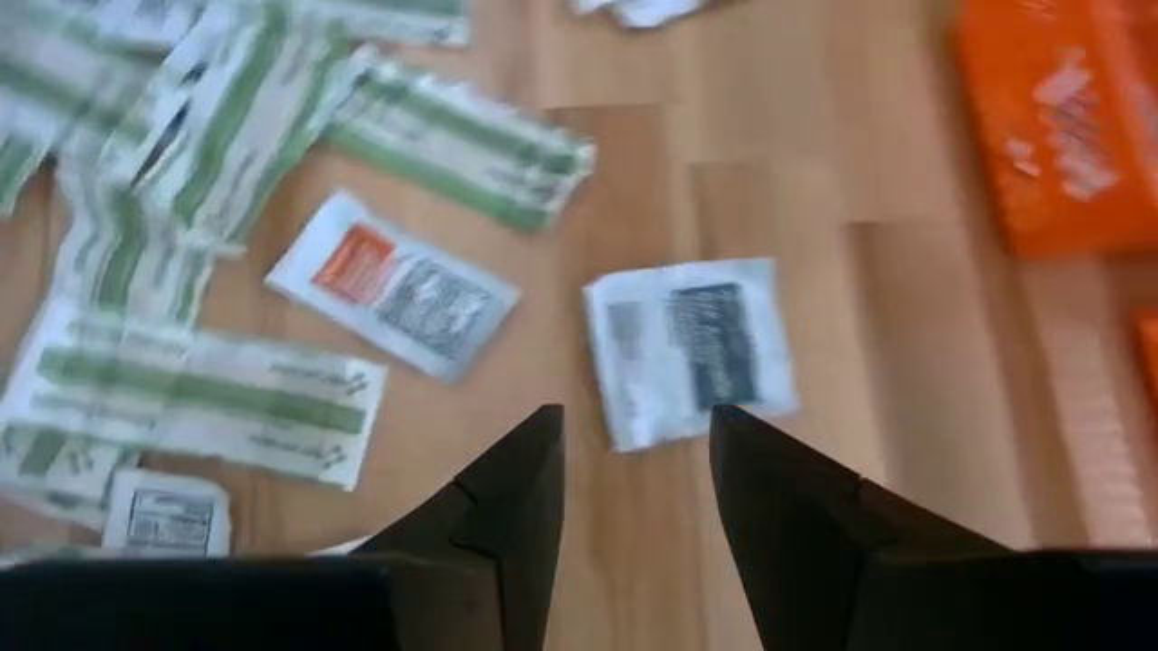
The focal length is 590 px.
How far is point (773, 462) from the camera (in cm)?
7.9
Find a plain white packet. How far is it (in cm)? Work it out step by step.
Pixel: (167, 507)
Endpoints: (109, 512), (228, 512)
Apparent span = 228 - 109 = 119 px
Physical span ~ 2.9 cm
Depth = focal length * physical span / apparent span = 590 * 2.9 / 119 = 14.4 cm
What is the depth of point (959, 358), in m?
0.185
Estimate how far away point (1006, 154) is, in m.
0.183
